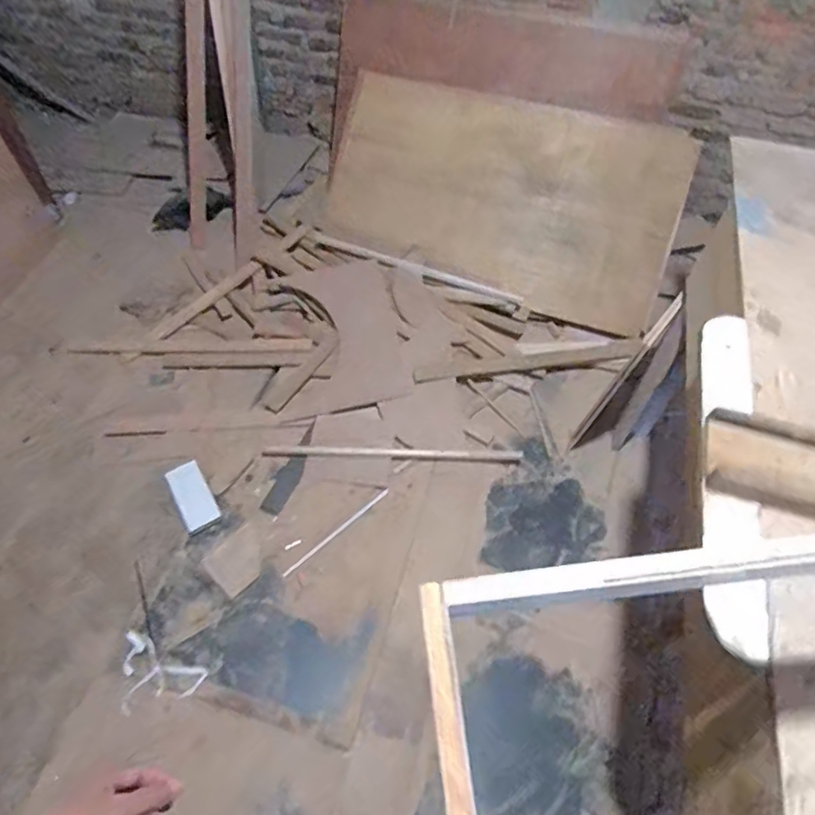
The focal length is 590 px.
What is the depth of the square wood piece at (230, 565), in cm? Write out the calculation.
Edges: (205, 575), (255, 528)
Physical size ~ 18.1 cm
Apparent size = sqrt((255 - 205)**2 + (575 - 528)**2) = 69 px
Distance = focal length * physical size / apparent size = 590 * 18.1 / 69 = 154.8 cm
